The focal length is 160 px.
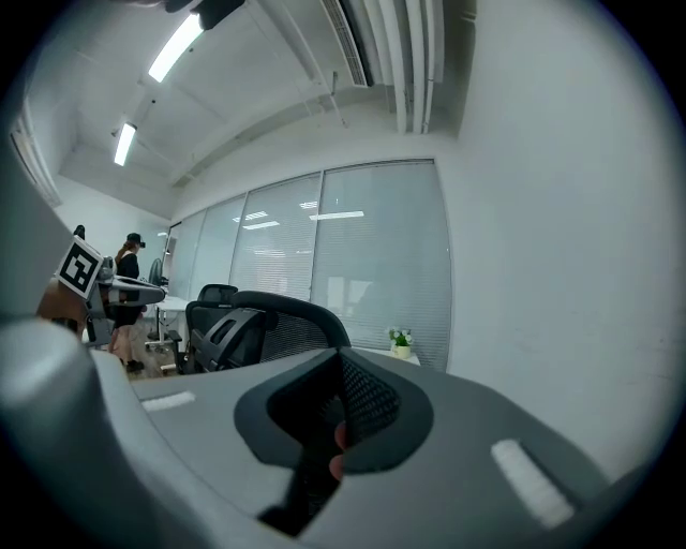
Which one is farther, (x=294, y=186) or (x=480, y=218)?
(x=294, y=186)

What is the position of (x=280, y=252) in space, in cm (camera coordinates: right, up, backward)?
(-57.9, 18.1, -150.0)

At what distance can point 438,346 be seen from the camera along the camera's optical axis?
969mm

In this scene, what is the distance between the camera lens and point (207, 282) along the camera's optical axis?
6.055 feet

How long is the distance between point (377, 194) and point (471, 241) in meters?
0.83

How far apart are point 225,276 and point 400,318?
1939 millimetres

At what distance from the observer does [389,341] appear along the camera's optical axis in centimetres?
107.9

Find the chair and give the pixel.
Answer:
(252,322)

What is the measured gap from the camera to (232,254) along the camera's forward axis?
5.721 feet

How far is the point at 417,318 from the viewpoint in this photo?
3.444 feet

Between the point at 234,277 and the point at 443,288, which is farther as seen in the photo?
the point at 234,277

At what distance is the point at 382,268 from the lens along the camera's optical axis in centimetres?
118.5

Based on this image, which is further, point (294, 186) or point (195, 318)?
point (294, 186)

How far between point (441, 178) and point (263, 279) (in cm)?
186.4

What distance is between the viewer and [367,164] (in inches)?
54.21

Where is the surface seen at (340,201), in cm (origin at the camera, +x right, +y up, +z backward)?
(-0.4, 63.3, -139.2)

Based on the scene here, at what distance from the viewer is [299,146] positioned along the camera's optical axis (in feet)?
5.62

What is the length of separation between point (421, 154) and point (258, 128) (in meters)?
2.47
